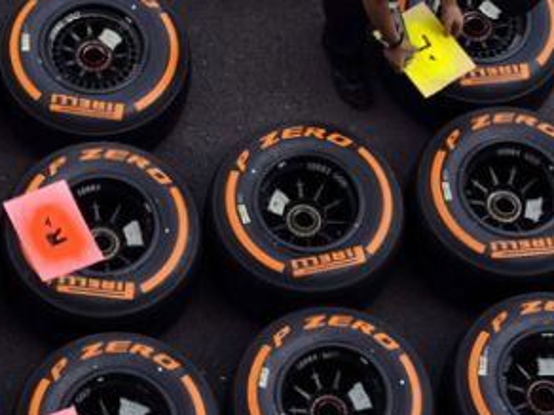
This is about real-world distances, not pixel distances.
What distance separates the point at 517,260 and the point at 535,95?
3.20 ft

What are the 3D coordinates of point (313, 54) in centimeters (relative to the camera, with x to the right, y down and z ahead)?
(19, -80, 750)

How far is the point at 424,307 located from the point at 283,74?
1.42 meters

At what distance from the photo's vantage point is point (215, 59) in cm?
745

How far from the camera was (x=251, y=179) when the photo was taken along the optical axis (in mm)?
6683

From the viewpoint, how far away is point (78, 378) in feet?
20.3

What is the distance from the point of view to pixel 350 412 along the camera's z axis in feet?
21.1

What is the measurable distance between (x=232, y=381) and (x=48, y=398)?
0.80 metres

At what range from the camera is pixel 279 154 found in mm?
6754

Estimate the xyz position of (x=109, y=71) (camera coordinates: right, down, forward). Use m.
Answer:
(-0.81, -0.66, 6.94)

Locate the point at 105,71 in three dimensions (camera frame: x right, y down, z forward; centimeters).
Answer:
(-83, -66, 694)

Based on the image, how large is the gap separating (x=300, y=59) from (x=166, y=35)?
88 centimetres

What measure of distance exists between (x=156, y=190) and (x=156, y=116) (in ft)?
1.42

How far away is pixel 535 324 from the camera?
6510 millimetres

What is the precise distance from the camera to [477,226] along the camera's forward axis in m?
6.68

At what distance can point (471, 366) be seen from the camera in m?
6.40

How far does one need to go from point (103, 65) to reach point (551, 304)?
2.37 m

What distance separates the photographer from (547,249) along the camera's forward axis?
6.63 metres
